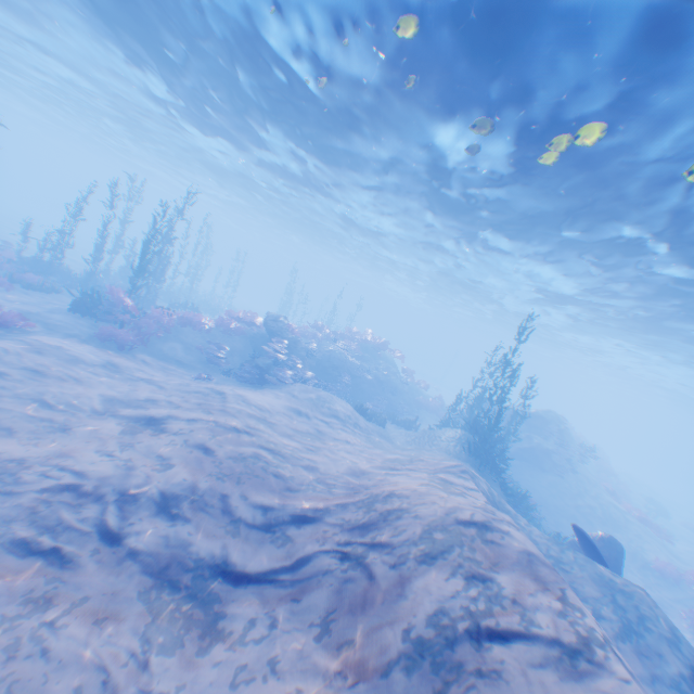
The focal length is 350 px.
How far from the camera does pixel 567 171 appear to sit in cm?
1164

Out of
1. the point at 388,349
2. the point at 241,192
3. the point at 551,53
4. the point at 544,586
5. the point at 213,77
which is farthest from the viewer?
the point at 241,192

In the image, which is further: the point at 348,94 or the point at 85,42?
the point at 85,42

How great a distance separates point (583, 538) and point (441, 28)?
46.6 ft

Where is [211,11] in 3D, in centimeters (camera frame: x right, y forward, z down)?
(-443, 1138, -1100)

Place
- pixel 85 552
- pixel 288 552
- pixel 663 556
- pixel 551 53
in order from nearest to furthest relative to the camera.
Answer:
pixel 85 552
pixel 288 552
pixel 551 53
pixel 663 556

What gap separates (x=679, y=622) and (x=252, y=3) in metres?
28.8

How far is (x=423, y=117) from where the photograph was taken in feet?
39.7

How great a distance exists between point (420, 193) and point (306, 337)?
42.1 feet

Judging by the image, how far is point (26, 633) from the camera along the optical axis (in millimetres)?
4035

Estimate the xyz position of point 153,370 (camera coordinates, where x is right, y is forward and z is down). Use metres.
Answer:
(-8.08, 14.49, 0.97)

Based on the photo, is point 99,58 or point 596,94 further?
point 99,58

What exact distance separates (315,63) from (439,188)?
7746mm

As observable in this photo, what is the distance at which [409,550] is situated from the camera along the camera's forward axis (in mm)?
5453

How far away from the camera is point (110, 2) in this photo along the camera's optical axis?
526 inches

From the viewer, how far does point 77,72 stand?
22.5 m

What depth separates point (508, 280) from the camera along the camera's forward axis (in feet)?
89.1

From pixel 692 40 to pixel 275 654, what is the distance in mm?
12368

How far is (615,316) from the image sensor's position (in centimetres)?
2448

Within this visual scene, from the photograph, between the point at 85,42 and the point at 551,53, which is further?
the point at 85,42

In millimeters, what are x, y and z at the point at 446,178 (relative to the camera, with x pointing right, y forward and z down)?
(4454, 15578, -7570)

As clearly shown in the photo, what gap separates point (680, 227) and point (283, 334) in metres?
17.7

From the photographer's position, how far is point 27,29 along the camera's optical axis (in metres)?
19.3
